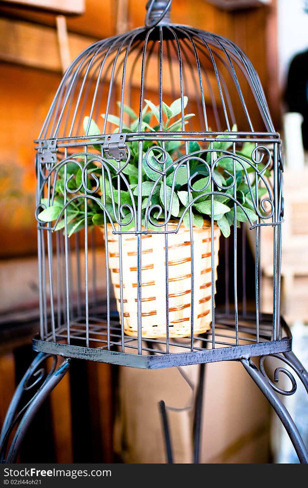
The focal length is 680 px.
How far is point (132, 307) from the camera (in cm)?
76.3
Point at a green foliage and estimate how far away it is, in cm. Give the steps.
Position in the image: (161, 176)
Edges: (42, 200), (266, 170)
Span in pixels = sqrt((266 - 42)**2 + (200 - 170)**2) = 226 px
Actual span ~ 24.9 cm
Distance = focal length * actual span / span in pixels = 680 * 24.9 / 226 = 74.9 cm
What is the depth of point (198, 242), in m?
0.750
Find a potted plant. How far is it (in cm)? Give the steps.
Position in the image: (161, 216)
Edges: (149, 100), (169, 334)
Span in pixels = sqrt((169 - 149)**2 + (334 - 100)**2) = 235 px
Actual span ~ 25.8 cm
Distance = focal length * actual span / span in pixels = 680 * 25.8 / 235 = 74.7 cm
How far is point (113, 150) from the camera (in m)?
0.687
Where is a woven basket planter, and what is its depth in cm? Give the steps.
Position in the image: (159, 280)
Edges: (160, 336), (169, 223)
Span in pixels = sqrt((169 - 160)**2 + (336 - 223)**2) = 113 px
Actual span ~ 12.5 cm
Distance = focal length * actual span / span in pixels = 680 * 12.5 / 113 = 75.2 cm
